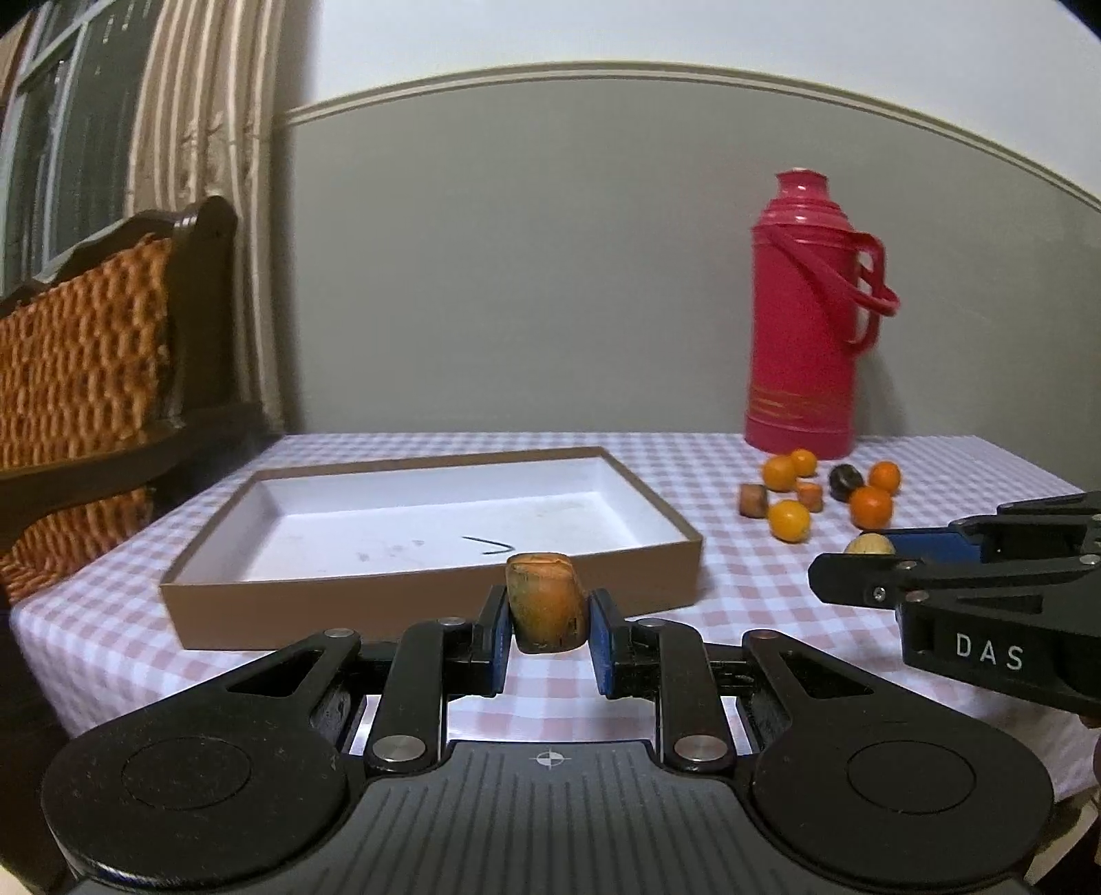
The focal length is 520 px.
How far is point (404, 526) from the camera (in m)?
0.42
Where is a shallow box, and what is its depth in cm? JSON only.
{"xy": [376, 548], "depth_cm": 37.9}
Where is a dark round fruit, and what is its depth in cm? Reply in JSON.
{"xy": [846, 476], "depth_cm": 44.4}
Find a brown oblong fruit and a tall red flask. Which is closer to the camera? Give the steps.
Brown oblong fruit: at (548, 604), depth: about 13.6 cm
Tall red flask: at (808, 268), depth: about 50.5 cm
Compare the depths: 13.6 < 50.5
Answer: brown oblong fruit
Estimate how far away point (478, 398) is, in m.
0.75
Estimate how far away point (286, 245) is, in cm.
69.7
